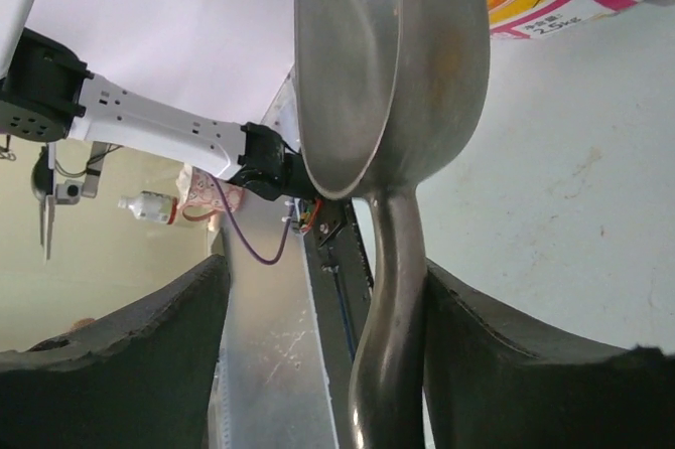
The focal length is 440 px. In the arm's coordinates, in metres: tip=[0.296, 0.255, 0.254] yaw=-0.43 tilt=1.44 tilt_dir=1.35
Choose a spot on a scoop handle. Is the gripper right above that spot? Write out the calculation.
Scoop handle: at (387, 298)
Going straight down, the gripper lands at: (654, 322)
Offset right in the image ~ 0.039 m, ignoring height (the point only appears left of the landing spot because of the viewpoint)
Offset up in the image ~ -0.022 m, ignoring height (the point only appears above the landing spot because of the viewpoint)
Image right, in the arm's axes = (cos(yaw), sin(yaw)) = (cos(-0.43), sin(-0.43)) = (0.909, -0.417)
Image up, in the arm's axes = (-sin(yaw), cos(yaw)) = (0.417, 0.909)
Move = offset right * image right + offset up * image up = 0.039 * (0.909, -0.417) + (-0.022) * (0.417, 0.909) = (0.026, -0.036) m
New position = tip + move = (0.296, 0.255) + (0.026, -0.036) = (0.322, 0.219) m
Length of the move = sqrt(0.026**2 + (-0.036)**2) = 0.044 m
Lined up (within 0.02 m)? 0.044 >= 0.02, so no
